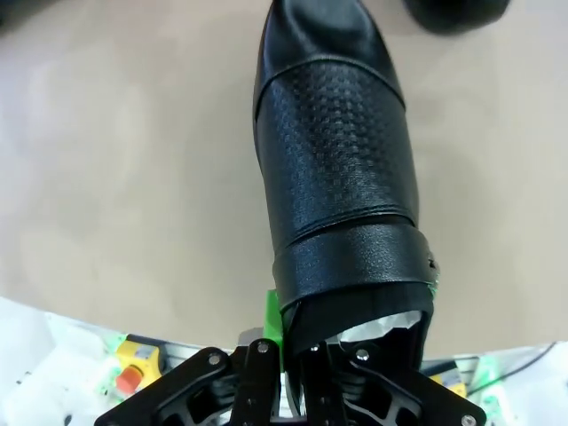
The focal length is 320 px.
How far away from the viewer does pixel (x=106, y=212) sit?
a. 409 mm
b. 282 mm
b

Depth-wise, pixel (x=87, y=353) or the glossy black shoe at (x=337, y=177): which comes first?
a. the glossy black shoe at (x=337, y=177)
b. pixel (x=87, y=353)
a

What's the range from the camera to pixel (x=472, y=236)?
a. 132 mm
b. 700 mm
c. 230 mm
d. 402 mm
c

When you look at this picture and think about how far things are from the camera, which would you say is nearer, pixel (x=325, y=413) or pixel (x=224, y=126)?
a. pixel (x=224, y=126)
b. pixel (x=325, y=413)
b

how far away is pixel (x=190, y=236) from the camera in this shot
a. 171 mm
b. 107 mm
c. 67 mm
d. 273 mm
d

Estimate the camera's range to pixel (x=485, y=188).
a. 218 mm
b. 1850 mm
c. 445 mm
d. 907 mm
a

